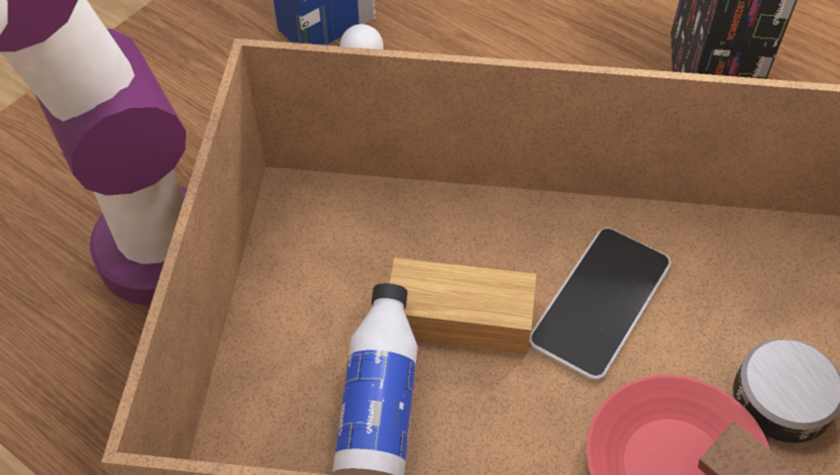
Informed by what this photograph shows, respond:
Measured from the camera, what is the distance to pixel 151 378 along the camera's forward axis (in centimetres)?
71.8

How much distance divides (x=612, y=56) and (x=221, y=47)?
436mm

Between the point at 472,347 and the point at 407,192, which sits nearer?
the point at 472,347

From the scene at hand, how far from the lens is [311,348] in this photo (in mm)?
897

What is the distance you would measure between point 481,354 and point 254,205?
0.890 feet

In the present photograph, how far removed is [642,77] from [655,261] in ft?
0.592

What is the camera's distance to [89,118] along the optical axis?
2.428 ft

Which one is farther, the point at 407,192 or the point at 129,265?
the point at 407,192

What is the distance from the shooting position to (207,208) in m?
0.823

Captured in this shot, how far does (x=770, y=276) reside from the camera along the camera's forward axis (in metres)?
0.940

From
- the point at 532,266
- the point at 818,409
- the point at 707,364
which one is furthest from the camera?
the point at 532,266

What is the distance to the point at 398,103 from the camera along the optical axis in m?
0.922

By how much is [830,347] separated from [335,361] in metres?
0.440

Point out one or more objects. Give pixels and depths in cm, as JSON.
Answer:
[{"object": "bottle", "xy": [377, 389], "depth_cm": 79.4}, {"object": "phone", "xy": [599, 304], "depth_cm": 91.3}]

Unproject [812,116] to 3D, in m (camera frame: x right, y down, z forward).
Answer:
(0.342, -0.106, 0.876)

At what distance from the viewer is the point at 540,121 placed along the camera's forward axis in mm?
920

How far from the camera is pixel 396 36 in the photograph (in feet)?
3.722

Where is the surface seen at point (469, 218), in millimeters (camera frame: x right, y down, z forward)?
(48, -19, 981)
